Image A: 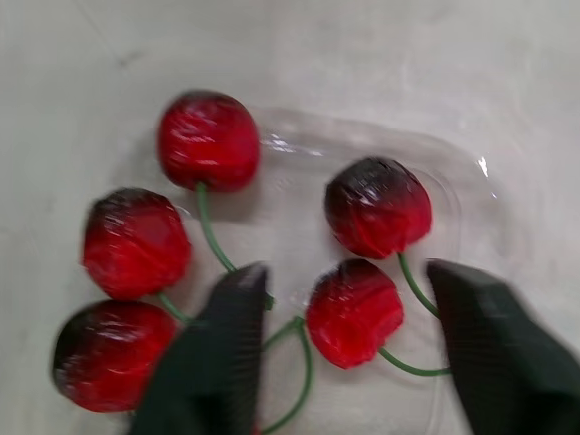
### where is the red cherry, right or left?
Left

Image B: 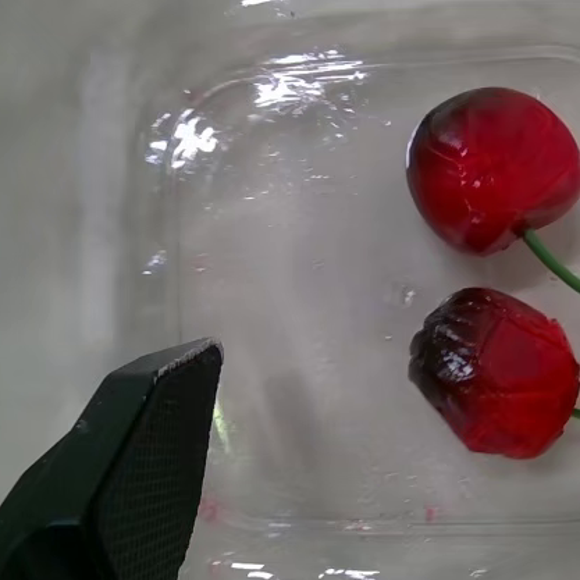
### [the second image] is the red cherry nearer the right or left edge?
Right

